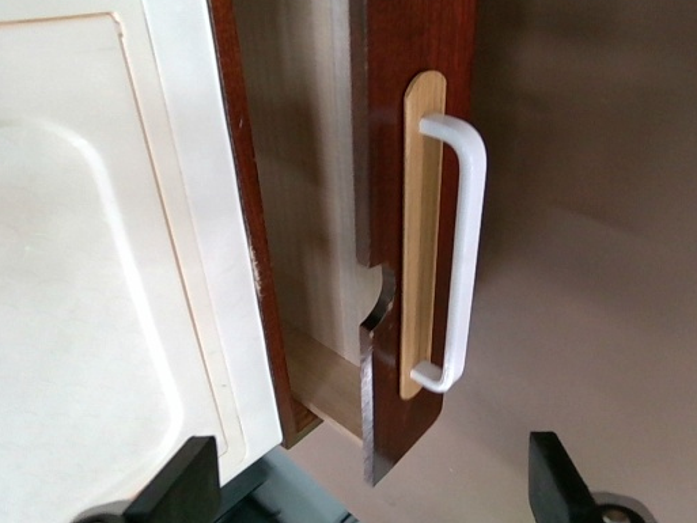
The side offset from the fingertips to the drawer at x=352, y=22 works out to 1 cm left.
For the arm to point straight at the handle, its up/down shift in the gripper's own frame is 9 cm up.
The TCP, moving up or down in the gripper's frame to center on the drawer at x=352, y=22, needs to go 13 cm up.
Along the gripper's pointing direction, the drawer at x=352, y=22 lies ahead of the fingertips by 6 cm.
